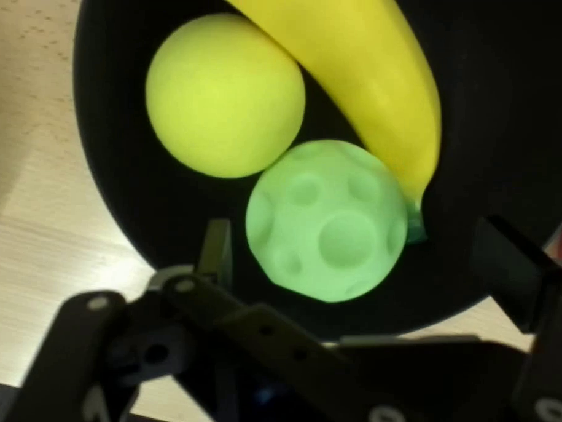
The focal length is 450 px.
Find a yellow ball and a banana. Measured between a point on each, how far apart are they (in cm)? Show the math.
Yellow ball: pixel (224, 95), depth ≈ 14.4 cm
Banana: pixel (378, 79), depth ≈ 15.5 cm
Difference across the image ≈ 5.2 cm
Depth difference = 15.5 - 14.4 = 1.1 cm
Straight-line distance = √(difference across the image² + depth difference²) = √(5.2² + 1.1²) = 5.3 cm
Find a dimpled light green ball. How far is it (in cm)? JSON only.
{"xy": [325, 215], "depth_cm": 15.3}
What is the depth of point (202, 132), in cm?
14.5
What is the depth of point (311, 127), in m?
0.20
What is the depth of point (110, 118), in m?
0.15
